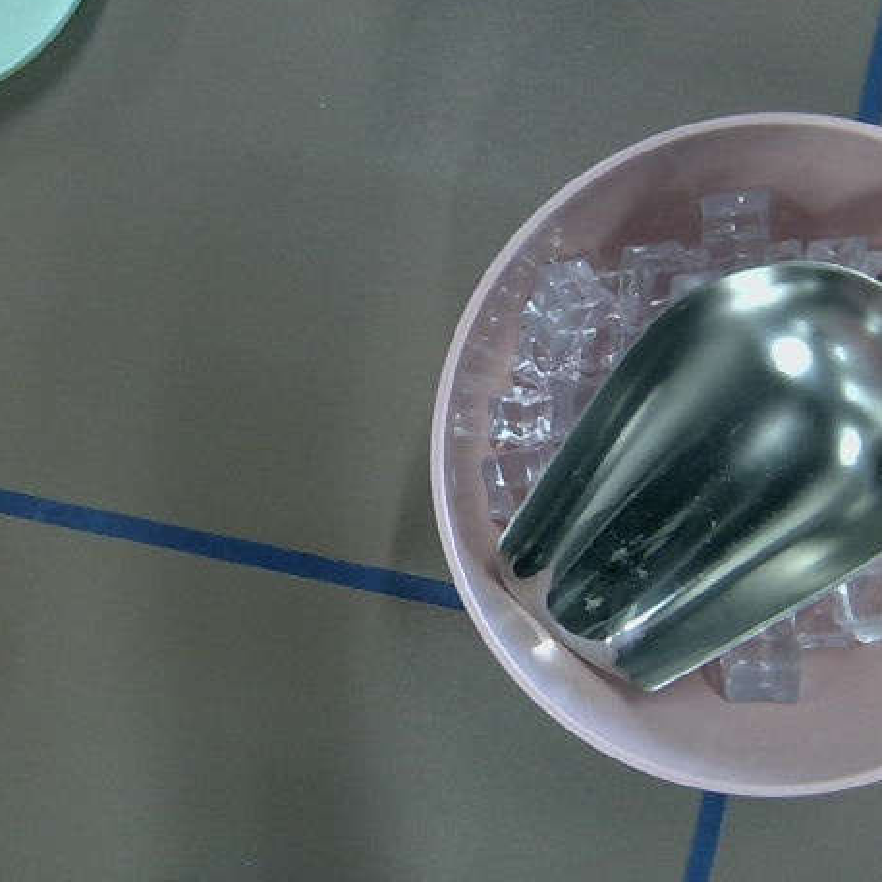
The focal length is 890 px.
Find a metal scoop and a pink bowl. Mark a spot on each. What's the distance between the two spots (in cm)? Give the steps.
Metal scoop: at (724, 468), depth ~ 26.9 cm
Pink bowl: at (551, 651), depth ~ 29.7 cm
Difference in the image plane ~ 7.9 cm
Depth difference = 29.7 - 26.9 = 2.8 cm
Distance = sqrt(difference in the image plane**2 + depth difference**2) = sqrt(7.9**2 + 2.8**2) = 8.4 cm
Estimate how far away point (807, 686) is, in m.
0.304
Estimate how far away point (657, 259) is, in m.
0.318
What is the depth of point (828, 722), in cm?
28.8
